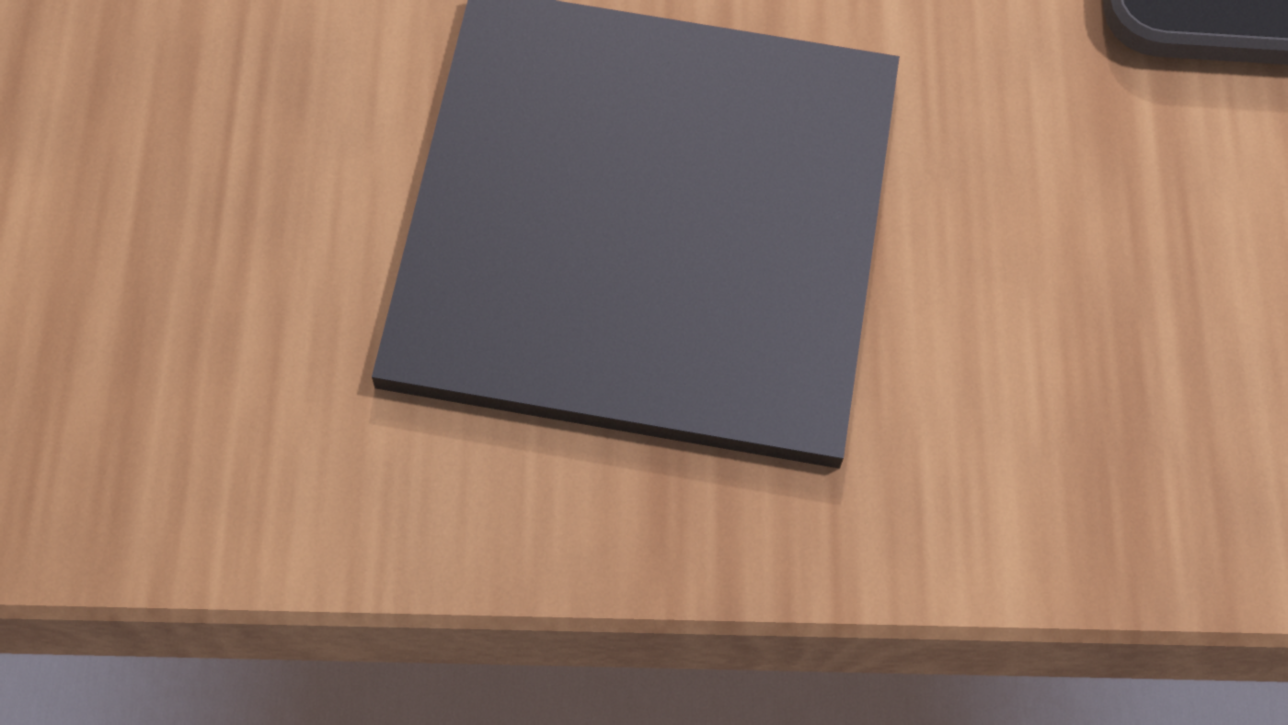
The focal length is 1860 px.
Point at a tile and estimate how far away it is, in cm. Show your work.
Position in the image: (645, 228)
Opposite edges: (420, 185), (870, 262)
Size in pixels = √((870 − 420)² + (262 − 185)²) = 457 px
Real size ≈ 8.8 cm
Distance from the camera = focal length × real size ÷ size in pixels = 1860 × 8.8 ÷ 457 = 35.8 cm
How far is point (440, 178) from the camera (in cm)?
36.1
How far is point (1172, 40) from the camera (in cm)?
37.6
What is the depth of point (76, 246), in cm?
35.9
